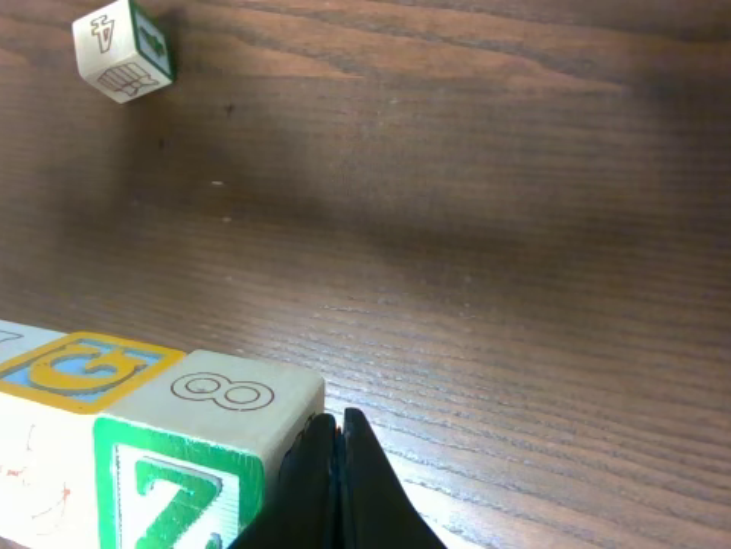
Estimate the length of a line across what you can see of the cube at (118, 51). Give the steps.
True size: about 4.4 cm
Edge pixels: (77, 68), (164, 34)
Apparent size = sqrt((164 - 77)^2 + (68 - 34)^2) = 93 px
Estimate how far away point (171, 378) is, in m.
0.097
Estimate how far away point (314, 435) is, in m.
0.081
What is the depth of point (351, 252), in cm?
20.3
